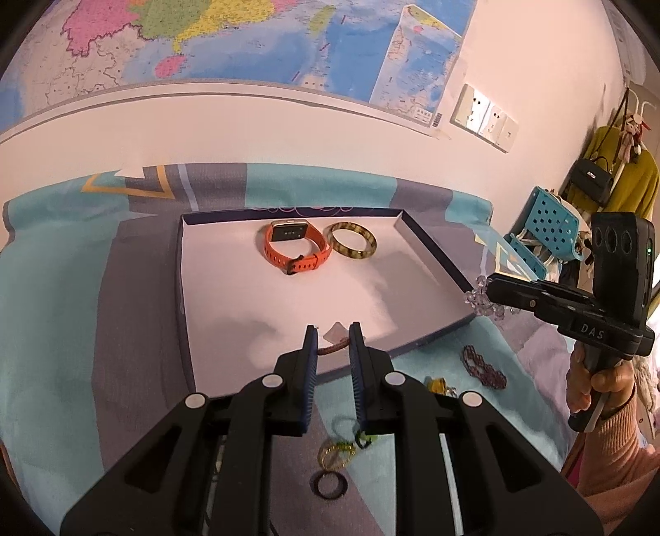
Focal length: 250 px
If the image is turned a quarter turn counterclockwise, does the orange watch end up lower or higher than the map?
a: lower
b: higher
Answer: a
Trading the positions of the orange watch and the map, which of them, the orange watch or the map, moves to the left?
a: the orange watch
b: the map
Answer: b
